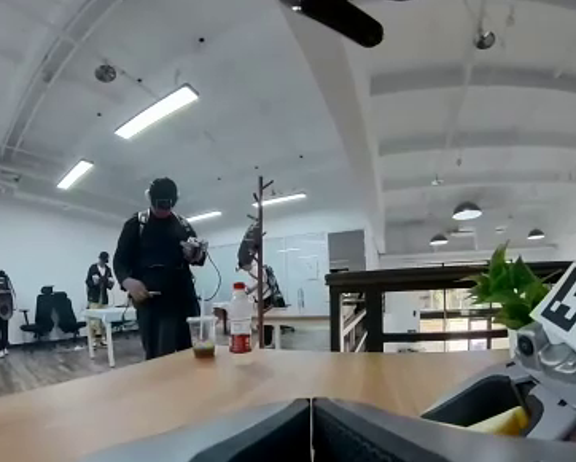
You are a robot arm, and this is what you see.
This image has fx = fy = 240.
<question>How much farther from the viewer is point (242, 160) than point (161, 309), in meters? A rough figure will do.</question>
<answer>Estimated 3.6 metres.</answer>
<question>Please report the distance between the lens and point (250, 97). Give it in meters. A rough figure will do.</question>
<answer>Around 3.4 metres.</answer>
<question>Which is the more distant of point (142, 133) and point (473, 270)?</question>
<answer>Point (142, 133) is more distant.</answer>
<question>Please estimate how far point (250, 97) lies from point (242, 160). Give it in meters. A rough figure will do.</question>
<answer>Around 1.7 metres.</answer>
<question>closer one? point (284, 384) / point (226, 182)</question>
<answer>Point (284, 384), it seems.</answer>
